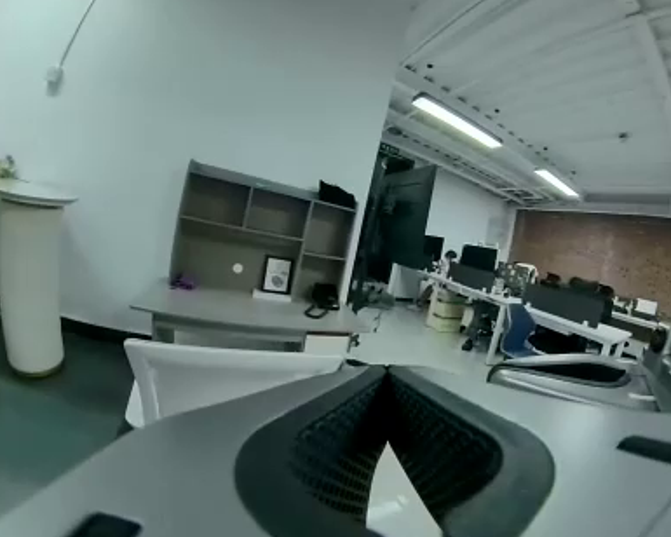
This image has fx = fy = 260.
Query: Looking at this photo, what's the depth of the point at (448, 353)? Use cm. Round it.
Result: 283 centimetres
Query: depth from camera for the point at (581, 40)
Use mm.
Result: 965 millimetres
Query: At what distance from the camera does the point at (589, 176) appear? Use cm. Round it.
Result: 295 centimetres
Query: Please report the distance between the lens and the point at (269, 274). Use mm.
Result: 1471 millimetres
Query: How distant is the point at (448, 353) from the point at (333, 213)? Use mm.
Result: 2278 millimetres
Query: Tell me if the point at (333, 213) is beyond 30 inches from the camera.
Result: Yes
